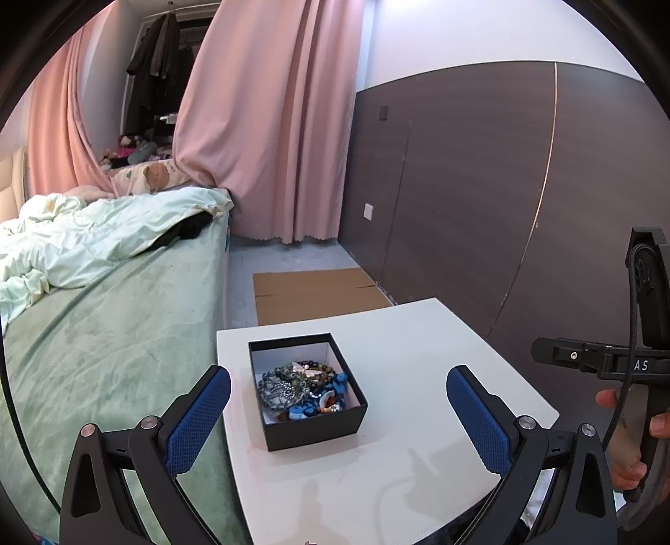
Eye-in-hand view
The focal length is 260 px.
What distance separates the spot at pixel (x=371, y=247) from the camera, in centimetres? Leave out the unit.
149.4
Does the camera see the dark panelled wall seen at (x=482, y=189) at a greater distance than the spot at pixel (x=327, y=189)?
No
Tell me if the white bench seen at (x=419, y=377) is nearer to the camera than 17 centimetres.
No
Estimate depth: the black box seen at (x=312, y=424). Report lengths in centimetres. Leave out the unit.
21.6
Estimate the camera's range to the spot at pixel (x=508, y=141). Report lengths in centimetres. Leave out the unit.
56.9
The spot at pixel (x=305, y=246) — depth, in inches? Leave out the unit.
72.8
